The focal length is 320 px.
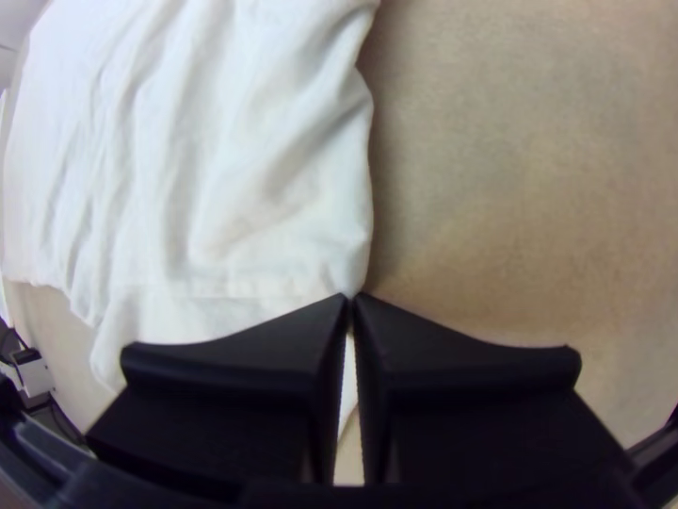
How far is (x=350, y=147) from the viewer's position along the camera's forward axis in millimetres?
107

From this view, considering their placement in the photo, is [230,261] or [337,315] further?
[230,261]

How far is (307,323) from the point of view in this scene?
73mm

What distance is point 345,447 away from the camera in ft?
0.444

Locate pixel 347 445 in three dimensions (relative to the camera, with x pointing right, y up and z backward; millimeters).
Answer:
(3, -91, -134)

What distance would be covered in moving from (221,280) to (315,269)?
4.9cm

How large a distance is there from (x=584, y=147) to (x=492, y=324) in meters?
0.071

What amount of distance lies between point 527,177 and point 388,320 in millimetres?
69

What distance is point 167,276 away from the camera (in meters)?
0.152

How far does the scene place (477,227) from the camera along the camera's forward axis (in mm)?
102

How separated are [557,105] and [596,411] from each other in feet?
0.411

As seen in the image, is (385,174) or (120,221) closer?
(385,174)

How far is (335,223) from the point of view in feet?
0.373

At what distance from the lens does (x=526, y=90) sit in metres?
0.088

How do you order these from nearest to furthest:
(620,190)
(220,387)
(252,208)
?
(220,387)
(620,190)
(252,208)

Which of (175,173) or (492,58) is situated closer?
(492,58)

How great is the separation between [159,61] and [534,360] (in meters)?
0.213

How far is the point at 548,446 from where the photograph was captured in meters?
0.030

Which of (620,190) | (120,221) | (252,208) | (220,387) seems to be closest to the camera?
(220,387)

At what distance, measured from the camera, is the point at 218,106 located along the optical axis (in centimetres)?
13.3

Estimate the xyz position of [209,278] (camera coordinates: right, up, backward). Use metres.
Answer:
(-0.060, -0.012, -0.142)

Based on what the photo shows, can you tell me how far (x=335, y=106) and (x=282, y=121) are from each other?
22 millimetres

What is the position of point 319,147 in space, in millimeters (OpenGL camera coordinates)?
(-7, 38, -111)
